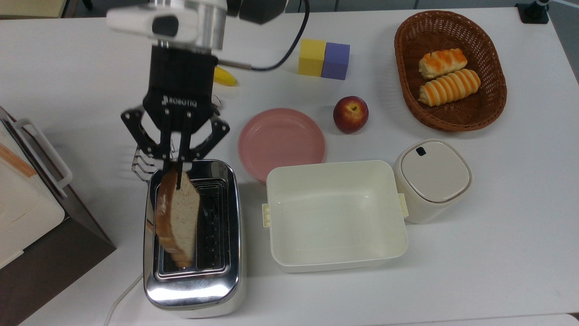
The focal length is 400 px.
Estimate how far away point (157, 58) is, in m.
0.461
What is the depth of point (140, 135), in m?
0.487
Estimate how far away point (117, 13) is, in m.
0.413
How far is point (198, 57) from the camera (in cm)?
46.1
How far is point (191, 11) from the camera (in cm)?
43.3
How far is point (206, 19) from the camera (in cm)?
44.8
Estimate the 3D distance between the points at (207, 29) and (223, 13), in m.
0.031
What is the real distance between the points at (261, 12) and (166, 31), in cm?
17.3
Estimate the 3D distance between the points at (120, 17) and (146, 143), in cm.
14.8
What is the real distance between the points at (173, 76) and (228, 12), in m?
0.158
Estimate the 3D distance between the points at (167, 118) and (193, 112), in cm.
3.2
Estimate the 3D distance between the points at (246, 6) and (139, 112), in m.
0.202
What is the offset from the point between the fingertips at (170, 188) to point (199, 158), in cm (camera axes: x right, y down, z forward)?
4.0, -3.8, -1.4
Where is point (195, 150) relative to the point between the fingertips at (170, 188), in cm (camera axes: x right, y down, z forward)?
3.2, -4.9, -0.3
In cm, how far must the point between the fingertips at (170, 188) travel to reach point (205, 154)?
6.6
